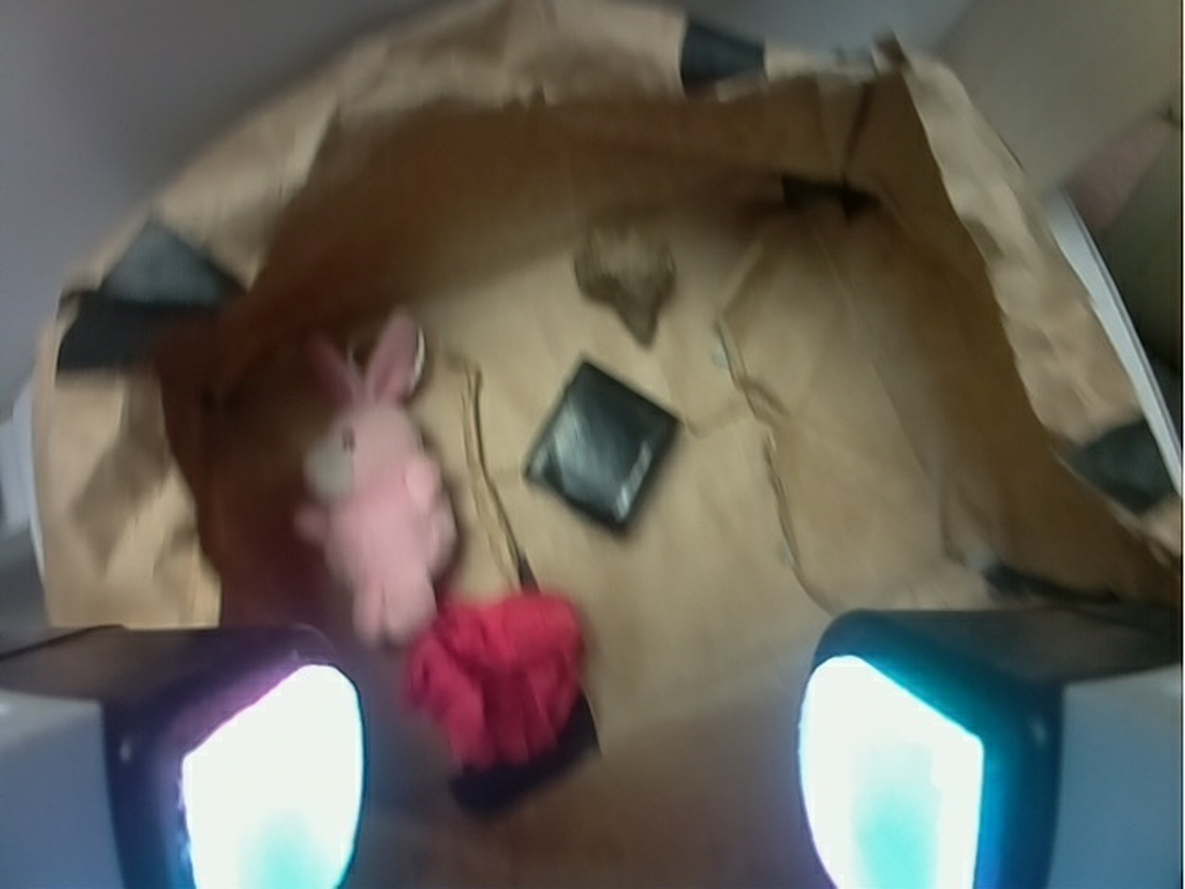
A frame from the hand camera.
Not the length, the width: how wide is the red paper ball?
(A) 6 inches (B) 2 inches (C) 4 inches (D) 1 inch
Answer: B
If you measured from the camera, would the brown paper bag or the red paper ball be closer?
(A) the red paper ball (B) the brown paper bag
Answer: A
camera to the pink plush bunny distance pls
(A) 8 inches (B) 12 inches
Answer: A
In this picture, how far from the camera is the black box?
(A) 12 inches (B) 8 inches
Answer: B
